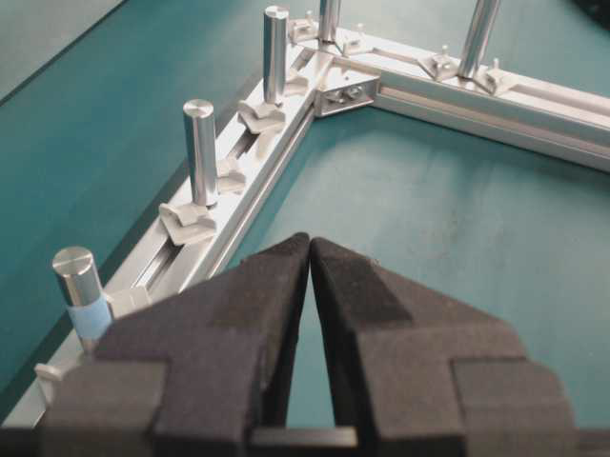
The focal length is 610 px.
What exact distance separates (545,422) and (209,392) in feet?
0.121

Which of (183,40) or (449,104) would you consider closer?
(449,104)

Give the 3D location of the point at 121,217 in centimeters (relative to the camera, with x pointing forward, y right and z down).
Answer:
(30.6, -8.7, -0.4)

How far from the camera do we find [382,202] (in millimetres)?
326

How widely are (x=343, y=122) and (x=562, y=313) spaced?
0.171 metres

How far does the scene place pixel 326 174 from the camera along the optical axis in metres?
0.340

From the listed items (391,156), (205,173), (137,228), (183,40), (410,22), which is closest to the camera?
(205,173)

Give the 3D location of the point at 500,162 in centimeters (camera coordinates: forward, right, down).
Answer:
(35.9, 12.2, -3.7)

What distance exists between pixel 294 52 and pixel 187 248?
18.6 cm

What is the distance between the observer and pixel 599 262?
0.304 meters

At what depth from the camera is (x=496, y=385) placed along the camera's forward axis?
69mm

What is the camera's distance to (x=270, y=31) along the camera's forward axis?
1.007 feet

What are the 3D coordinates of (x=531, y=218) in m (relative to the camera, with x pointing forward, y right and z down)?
(0.324, 0.127, -0.003)

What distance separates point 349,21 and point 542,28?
6.23 inches

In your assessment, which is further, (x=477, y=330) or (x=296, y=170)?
(x=296, y=170)

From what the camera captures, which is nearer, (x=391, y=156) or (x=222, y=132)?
(x=222, y=132)

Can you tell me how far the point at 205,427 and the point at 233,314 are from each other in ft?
0.079

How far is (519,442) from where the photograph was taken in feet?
0.208

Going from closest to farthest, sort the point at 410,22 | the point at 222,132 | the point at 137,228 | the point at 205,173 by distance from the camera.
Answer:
the point at 205,173 → the point at 137,228 → the point at 222,132 → the point at 410,22

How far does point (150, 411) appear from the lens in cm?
6.6

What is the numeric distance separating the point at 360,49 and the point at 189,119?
0.189m

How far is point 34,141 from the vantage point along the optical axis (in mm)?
343

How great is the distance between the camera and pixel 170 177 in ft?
1.083
